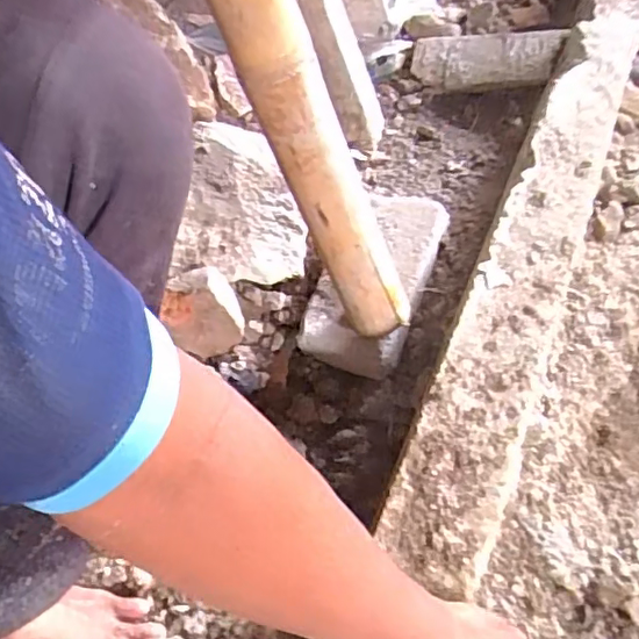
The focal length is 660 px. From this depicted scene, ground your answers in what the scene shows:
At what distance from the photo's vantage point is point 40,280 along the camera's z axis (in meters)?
0.200

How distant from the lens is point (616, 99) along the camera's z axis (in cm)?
69.2

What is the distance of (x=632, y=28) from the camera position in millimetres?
724

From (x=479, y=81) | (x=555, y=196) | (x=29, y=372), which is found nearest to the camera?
(x=29, y=372)

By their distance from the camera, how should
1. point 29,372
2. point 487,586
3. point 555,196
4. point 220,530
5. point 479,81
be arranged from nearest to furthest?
1. point 29,372
2. point 220,530
3. point 487,586
4. point 555,196
5. point 479,81

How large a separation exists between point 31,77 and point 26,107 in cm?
1.2

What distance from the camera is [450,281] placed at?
26.24 inches

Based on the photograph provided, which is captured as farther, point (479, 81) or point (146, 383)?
point (479, 81)

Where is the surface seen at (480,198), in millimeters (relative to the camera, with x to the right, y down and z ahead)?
(166, -125, 698)

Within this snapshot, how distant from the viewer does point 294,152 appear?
1.581 ft

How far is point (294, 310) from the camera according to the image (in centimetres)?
68.3

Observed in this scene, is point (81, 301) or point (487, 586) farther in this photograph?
point (487, 586)

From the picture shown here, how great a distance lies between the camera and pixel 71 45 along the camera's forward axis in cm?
26.6

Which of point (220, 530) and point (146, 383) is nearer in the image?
point (146, 383)

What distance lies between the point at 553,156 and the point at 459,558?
1.279 ft

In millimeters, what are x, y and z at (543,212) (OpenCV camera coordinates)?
(204, -98, 616)

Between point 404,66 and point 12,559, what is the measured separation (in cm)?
67.5

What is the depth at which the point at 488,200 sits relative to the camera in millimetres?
691

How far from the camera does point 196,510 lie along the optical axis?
10.59 inches

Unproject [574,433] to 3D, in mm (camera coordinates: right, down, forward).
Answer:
(235, 106, 614)

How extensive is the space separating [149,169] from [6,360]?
0.130 m

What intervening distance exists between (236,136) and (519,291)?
0.317 m
